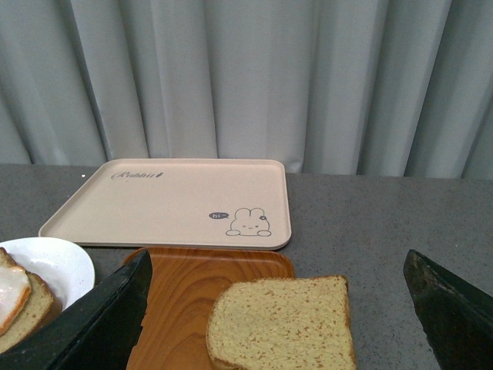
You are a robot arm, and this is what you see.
The arm brings its fingertips to the plate near column 64, row 265 by translating the gripper 0.24m left, 0.20m down and 0.20m forward.
